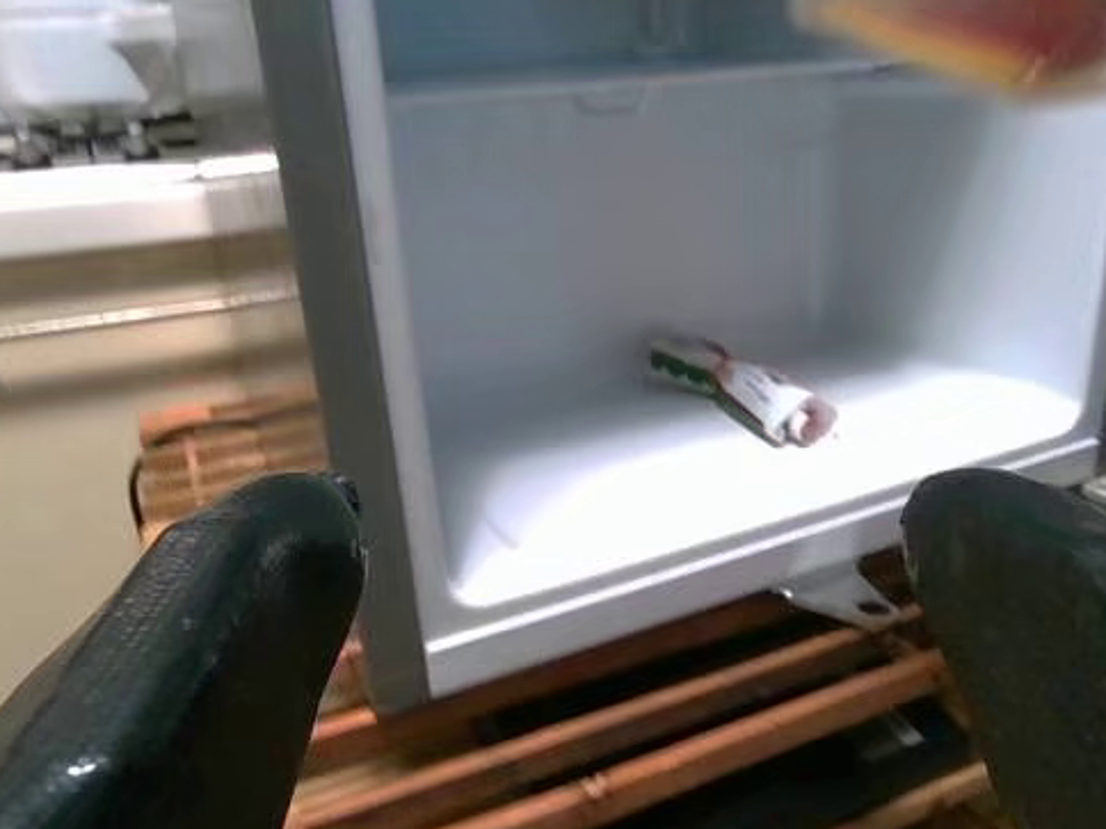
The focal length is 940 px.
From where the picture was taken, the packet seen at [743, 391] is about 20.0in away.
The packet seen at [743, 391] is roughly 1.2in across.
